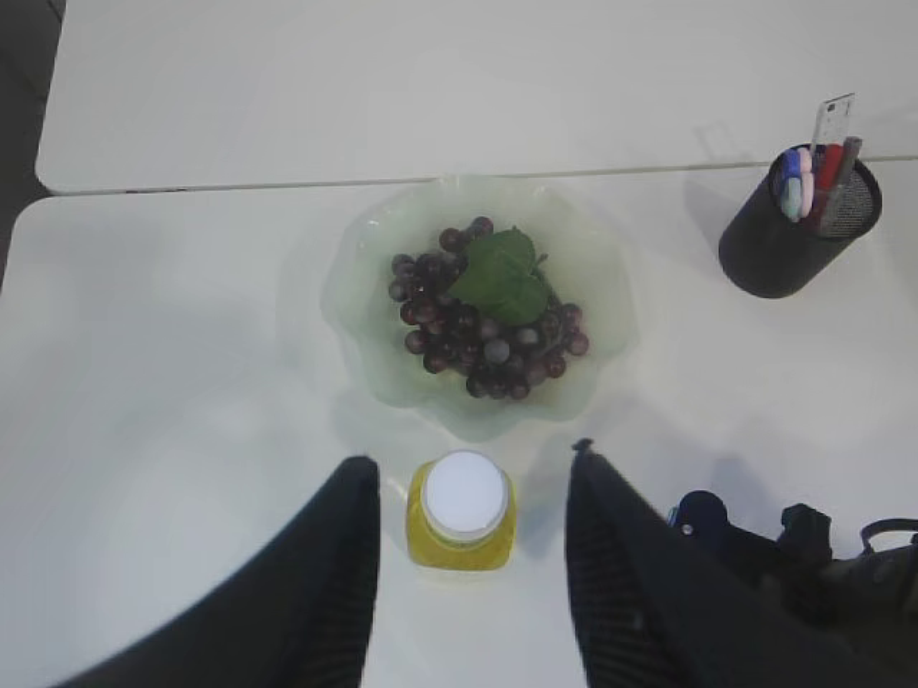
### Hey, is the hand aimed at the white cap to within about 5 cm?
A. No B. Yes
A.

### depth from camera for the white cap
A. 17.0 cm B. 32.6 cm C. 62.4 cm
B.

